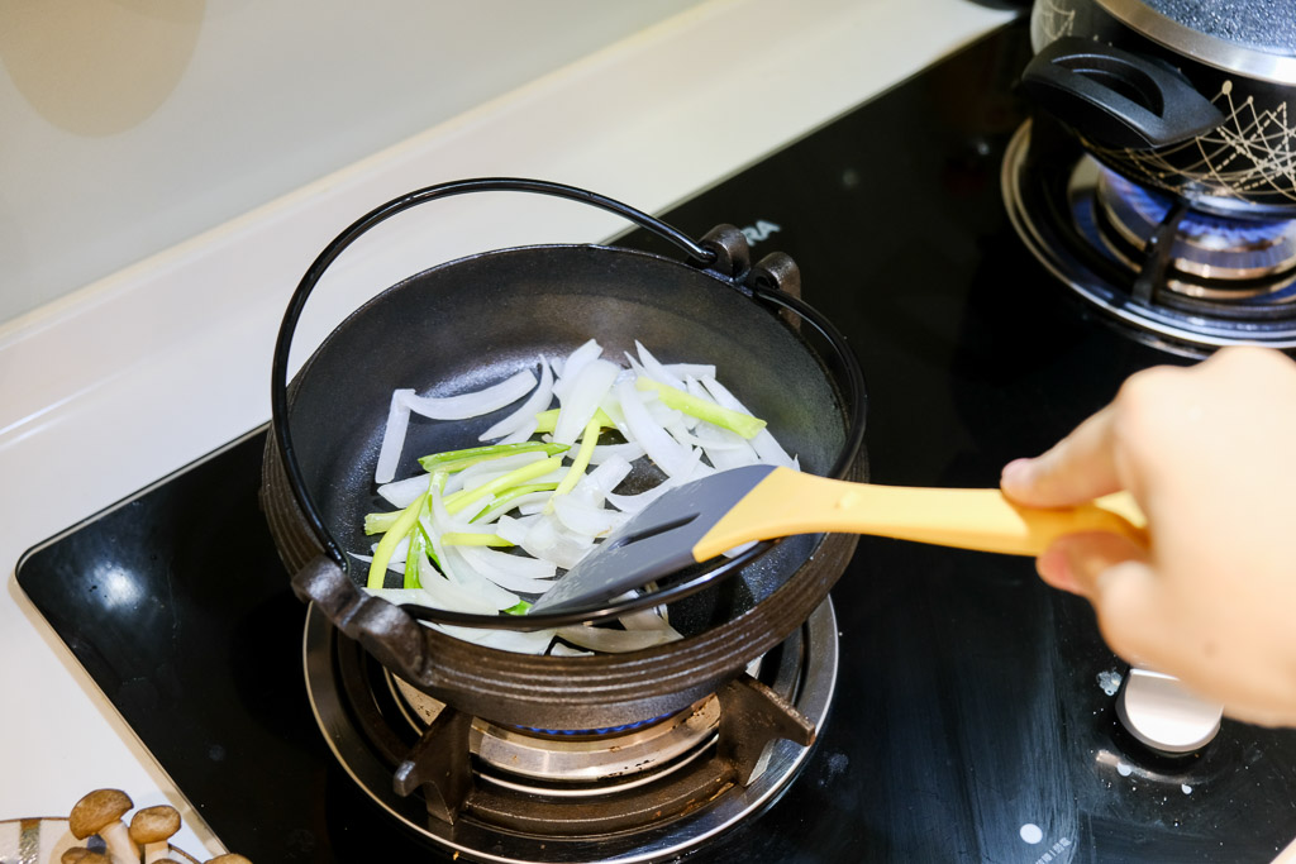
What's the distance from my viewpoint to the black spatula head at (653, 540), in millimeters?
Approx. 619 mm
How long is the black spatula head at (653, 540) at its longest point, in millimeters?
Approx. 107 mm
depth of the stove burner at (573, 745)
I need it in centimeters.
Approx. 67.5 cm
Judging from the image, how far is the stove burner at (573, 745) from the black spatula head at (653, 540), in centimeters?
Approx. 11.0 cm
